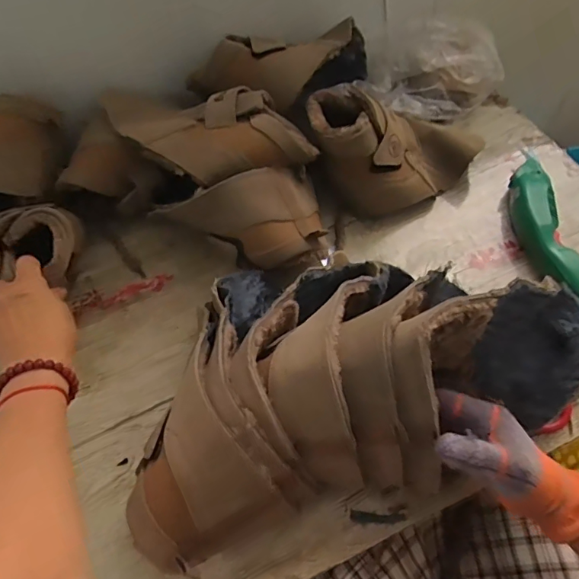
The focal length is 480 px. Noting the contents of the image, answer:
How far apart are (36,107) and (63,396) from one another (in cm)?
34.6

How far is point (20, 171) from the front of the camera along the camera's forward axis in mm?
558

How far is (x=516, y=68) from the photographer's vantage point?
4.573 feet

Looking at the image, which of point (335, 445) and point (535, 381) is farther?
point (535, 381)

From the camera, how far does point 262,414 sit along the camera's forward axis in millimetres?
363

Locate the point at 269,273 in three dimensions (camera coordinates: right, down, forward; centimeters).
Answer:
(-2.3, -1.7, 53.9)

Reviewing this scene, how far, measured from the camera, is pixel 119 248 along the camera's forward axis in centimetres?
63.7

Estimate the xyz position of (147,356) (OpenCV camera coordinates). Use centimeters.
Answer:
(-16.3, 7.7, 54.8)

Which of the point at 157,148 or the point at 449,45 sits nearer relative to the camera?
the point at 157,148

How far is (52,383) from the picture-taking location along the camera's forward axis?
41.1cm

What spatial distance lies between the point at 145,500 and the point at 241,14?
702 millimetres

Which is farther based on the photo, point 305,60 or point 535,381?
point 305,60

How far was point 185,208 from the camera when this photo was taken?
545mm

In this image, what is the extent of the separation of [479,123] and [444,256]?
25.4 cm

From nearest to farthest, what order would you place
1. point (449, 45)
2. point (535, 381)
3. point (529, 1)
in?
point (535, 381) < point (449, 45) < point (529, 1)

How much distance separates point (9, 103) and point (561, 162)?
0.696 metres

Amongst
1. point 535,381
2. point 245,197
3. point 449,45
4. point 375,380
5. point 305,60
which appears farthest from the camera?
point 449,45

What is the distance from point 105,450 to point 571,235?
597 millimetres

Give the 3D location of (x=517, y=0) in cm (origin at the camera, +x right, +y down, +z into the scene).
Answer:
(59.4, -75.2, 126.4)

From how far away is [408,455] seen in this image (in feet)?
1.243

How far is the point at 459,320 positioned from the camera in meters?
0.364

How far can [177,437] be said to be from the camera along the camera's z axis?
368 millimetres

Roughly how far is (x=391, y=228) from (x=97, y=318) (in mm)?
388
